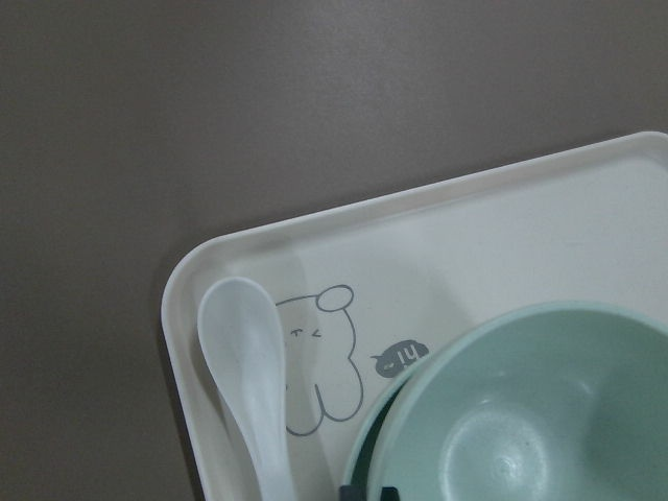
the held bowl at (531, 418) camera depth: 20.2 cm
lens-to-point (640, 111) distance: 29.4 cm
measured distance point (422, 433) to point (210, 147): 16.7 cm
